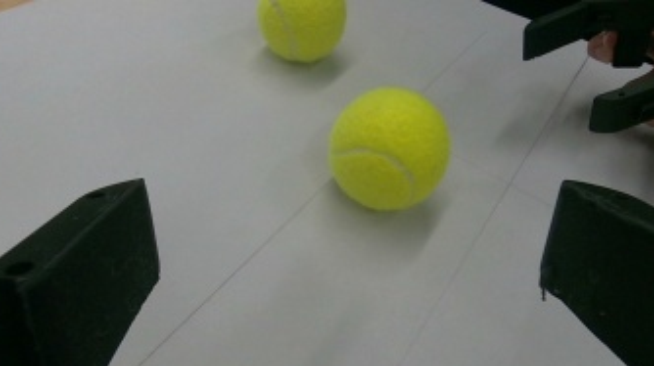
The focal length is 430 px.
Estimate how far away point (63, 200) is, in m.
0.23
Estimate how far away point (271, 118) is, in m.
0.29
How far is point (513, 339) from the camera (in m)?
0.21
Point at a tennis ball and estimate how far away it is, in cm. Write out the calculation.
Position in the image: (390, 134)
Endpoints: (389, 89), (389, 210)
Size in the image = 210 − 89 = 121 px
Real size ≈ 6.2 cm
Depth = focal length × real size / size in the image = 430 × 6.2 / 121 = 22.0 cm
